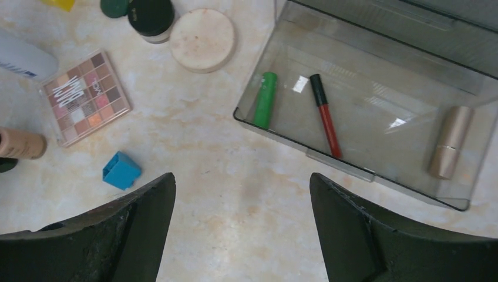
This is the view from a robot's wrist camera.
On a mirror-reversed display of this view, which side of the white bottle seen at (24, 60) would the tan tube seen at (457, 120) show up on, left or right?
Left
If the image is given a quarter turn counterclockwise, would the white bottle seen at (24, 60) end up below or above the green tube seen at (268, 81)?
Below
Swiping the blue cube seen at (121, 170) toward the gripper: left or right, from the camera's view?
Right
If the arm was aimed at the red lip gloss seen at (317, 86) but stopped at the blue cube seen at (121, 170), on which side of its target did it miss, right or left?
Left
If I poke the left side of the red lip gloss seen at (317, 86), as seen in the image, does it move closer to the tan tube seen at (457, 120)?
Yes
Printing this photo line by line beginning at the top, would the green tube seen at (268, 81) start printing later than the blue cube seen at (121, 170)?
No
